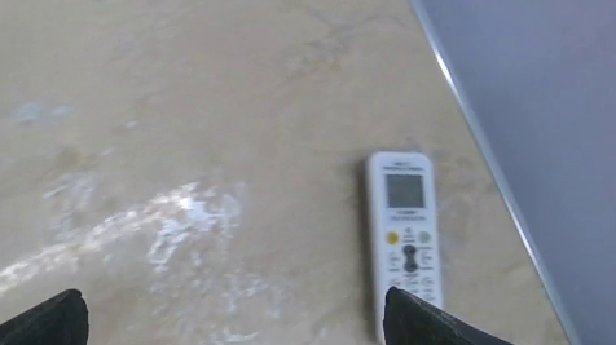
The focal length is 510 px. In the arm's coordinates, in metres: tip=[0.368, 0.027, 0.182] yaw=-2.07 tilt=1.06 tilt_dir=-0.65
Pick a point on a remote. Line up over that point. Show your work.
Remote: at (400, 177)
Spot straight below the gripper: (165, 312)
Error right in the picture ≈ 0.153 m
Error up in the picture ≈ 0.090 m
Picture right, in the arm's axes = (cos(yaw), sin(yaw)) = (cos(-2.07), sin(-2.07)) = (-0.479, -0.878)
Picture up, in the arm's axes = (-sin(yaw), cos(yaw)) = (0.878, -0.479)
Move = error right × picture right + error up × picture up = 0.153 × (-0.479, -0.878) + 0.090 × (0.878, -0.479) = (0.006, -0.177) m
Goal = tip + move = (0.368, 0.027) + (0.006, -0.177) = (0.374, -0.150) m
Length of the move = √(0.006² + (-0.177)²) = 0.177 m
Already lined up (within 0.02 m)? 0.177 ≥ 0.02, so no
